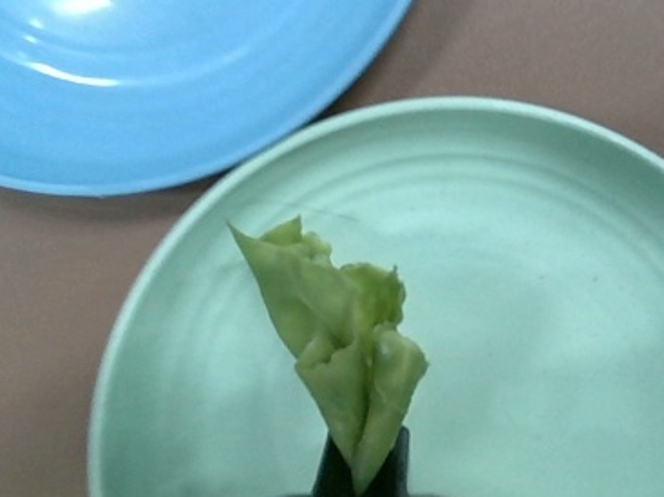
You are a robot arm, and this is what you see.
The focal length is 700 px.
[request] Estimate the camera's range to pixel column 643, row 42. Roughly is fine. Say it as you would aloud.
[reply] Twenty centimetres
[request] Find the lettuce and give the pixel. Don't guess: give None if it isn't shown.
[reply] column 339, row 347
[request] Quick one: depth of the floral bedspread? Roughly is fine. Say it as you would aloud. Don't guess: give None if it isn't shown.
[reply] None
[request] Give the 3D distance separating pixel column 326, row 320 and pixel column 375, row 156. Roughly is fine. Say it as you would aloud.
[reply] Seven centimetres
